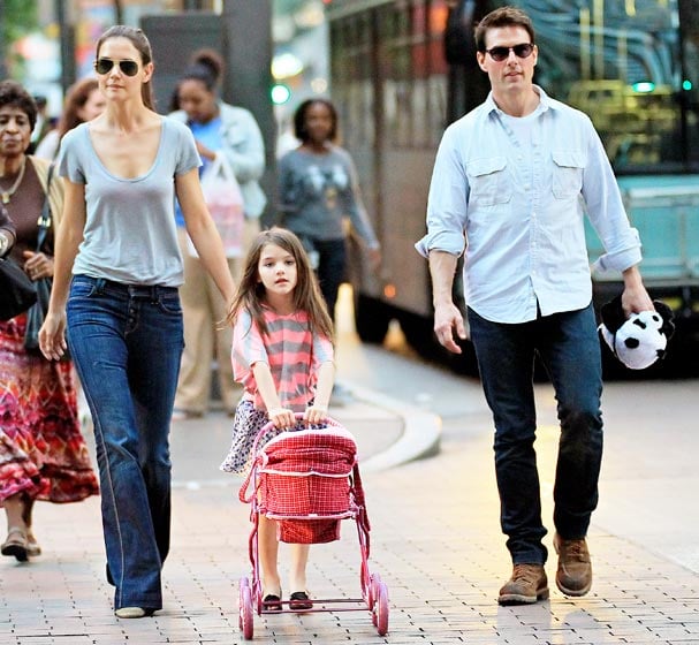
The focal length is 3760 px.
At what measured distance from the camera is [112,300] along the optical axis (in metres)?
12.5

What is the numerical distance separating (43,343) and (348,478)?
174 cm

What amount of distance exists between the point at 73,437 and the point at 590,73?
41.4 ft

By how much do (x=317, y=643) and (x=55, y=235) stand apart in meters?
3.25

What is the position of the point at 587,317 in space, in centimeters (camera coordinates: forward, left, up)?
(1261, -80, 2)

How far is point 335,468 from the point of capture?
1163cm

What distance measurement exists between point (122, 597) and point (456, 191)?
5.72ft

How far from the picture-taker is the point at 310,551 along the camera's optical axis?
14.8 meters

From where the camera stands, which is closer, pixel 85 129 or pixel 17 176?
pixel 85 129

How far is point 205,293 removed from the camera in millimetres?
22687

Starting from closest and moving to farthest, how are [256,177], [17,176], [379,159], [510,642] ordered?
[510,642] → [17,176] → [256,177] → [379,159]

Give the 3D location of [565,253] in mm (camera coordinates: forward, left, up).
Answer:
(12502, -720, 228)

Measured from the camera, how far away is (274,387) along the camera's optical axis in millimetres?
12084

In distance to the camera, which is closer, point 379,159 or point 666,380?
point 666,380

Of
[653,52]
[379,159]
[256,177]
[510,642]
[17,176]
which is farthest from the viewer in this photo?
[379,159]

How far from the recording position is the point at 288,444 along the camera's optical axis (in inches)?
456

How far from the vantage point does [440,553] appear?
14843 mm

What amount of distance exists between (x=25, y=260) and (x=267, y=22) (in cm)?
972

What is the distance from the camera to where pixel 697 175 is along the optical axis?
27936 mm

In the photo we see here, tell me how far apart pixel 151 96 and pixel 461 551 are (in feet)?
9.08

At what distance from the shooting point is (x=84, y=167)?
1250cm

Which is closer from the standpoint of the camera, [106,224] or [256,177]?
[106,224]

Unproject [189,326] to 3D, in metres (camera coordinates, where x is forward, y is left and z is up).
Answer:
(22.63, 0.96, -0.02)
